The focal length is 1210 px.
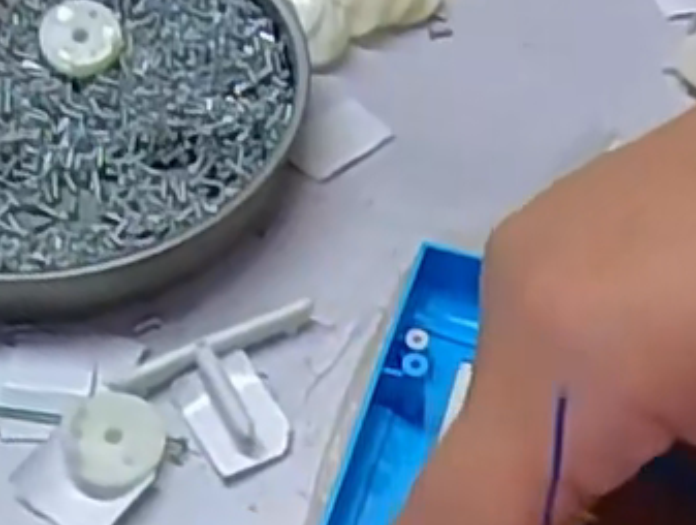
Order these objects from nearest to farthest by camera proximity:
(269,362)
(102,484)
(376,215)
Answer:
1. (102,484)
2. (269,362)
3. (376,215)

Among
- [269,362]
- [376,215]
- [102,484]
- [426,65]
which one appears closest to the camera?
[102,484]

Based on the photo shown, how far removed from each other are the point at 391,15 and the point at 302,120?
0.05 meters

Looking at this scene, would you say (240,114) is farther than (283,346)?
Yes

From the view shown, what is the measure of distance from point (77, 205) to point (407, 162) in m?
0.09

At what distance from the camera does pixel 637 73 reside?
1.175 feet

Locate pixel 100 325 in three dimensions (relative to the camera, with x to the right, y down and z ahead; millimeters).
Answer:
(-61, 16, 298)

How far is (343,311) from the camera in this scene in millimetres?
304

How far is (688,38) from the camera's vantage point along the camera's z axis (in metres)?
0.36

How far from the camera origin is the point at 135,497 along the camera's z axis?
10.58 inches

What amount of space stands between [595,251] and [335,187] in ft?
0.55

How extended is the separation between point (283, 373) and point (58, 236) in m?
0.07

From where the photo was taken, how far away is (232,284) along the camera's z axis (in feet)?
1.01

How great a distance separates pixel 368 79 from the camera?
1.164 feet

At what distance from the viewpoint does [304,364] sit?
294mm

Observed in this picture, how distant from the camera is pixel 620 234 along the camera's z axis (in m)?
0.17

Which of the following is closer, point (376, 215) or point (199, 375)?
point (199, 375)

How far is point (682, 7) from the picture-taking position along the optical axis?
1.234 feet

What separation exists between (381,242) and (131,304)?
0.218 feet

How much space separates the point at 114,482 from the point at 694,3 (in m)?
0.23

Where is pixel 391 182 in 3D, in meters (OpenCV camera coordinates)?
(0.012, -0.022, 0.332)

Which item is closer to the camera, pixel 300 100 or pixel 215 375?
pixel 215 375

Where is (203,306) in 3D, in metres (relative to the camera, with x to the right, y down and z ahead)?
(-0.036, 0.011, 0.303)
